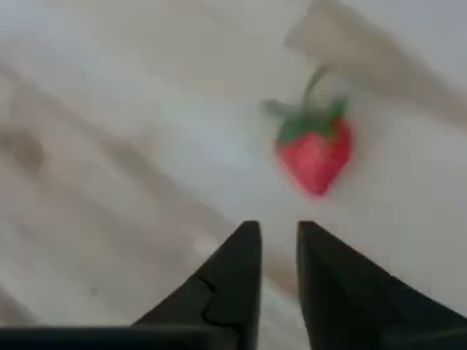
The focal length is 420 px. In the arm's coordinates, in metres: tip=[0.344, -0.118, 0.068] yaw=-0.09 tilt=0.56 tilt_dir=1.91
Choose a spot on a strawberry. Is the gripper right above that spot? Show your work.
Strawberry: at (313, 154)
Going straight down, the gripper lands at: (317, 240)
Offset right in the image ≈ 0.002 m
Offset up in the image ≈ 0.035 m
Image right, in the arm's axes = (cos(yaw), sin(yaw)) = (cos(-0.09), sin(-0.09)) = (0.996, -0.090)
Image up, in the arm's axes = (-sin(yaw), cos(yaw)) = (0.090, 0.996)
Move = offset right × image right + offset up × image up = 0.002 × (0.996, -0.090) + 0.035 × (0.090, 0.996) = (0.005, 0.035) m
New position = tip + move = (0.344, -0.118) + (0.005, 0.035) = (0.349, -0.083) m
Length of the move = √(0.005² + 0.035²) = 0.035 m
Lined up (within 0.02 m)? 0.035 ≥ 0.02, so no
